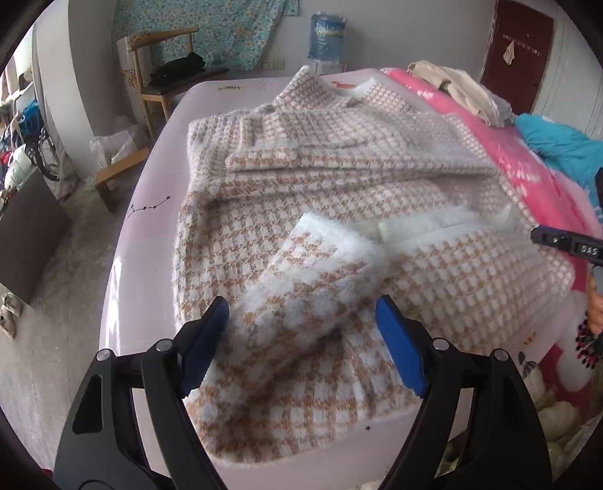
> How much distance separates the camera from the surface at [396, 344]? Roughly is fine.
~8 cm.
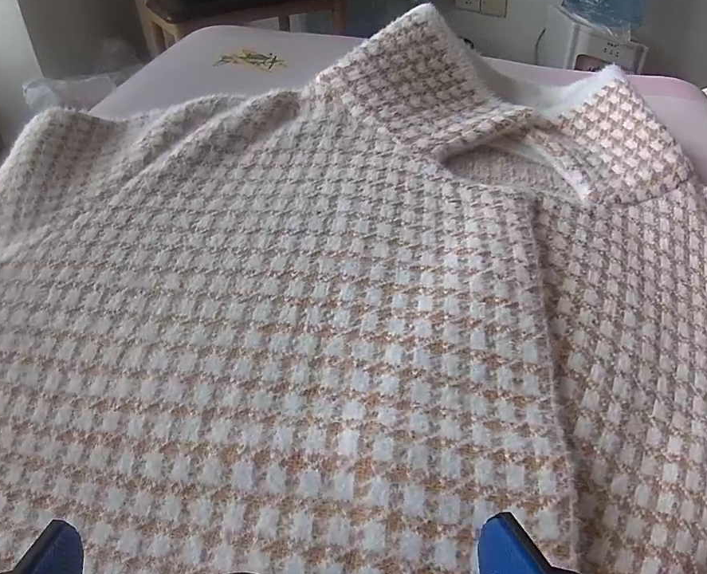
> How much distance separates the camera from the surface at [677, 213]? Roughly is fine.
~25 cm.
